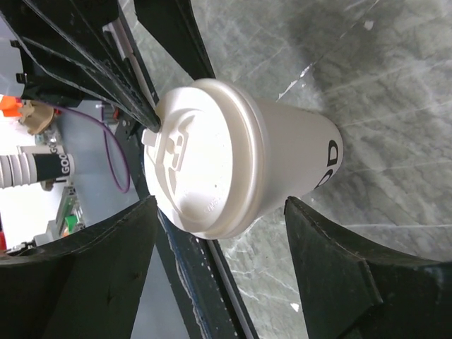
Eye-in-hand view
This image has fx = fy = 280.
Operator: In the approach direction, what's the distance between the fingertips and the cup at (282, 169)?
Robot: That'd be 1 cm.
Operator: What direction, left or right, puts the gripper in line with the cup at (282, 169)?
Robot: Right, that's it.
